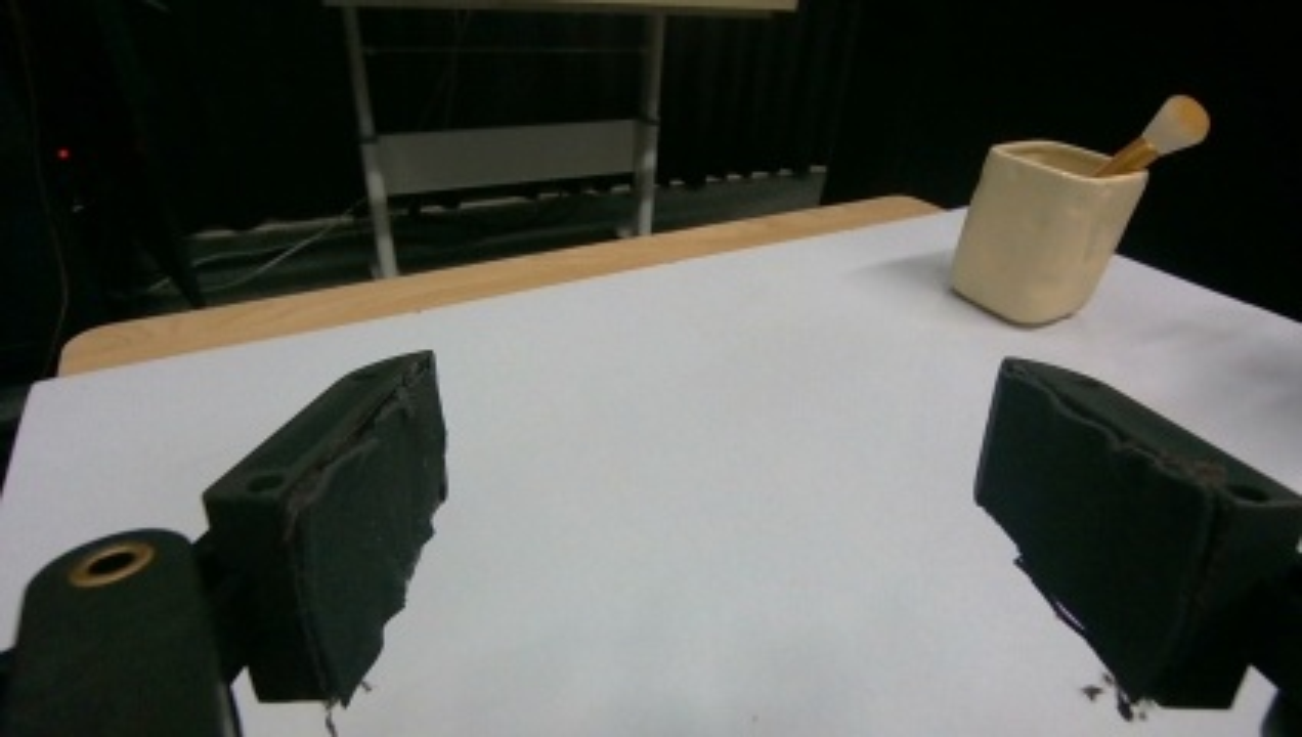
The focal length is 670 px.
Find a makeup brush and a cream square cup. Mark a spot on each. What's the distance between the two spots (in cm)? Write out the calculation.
Makeup brush: pixel (1177, 130), depth ≈ 42.2 cm
Cream square cup: pixel (1051, 213), depth ≈ 43.6 cm
Offset in the image plane ≈ 8.8 cm
Depth offset = 43.6 − 42.2 = 1.4 cm
Straight-line distance = √(offset in the image plane² + depth offset²) = √(8.8² + 1.4²) = 8.9 cm
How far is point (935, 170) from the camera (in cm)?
139.5
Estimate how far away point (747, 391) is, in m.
0.39
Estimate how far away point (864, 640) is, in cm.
25.3
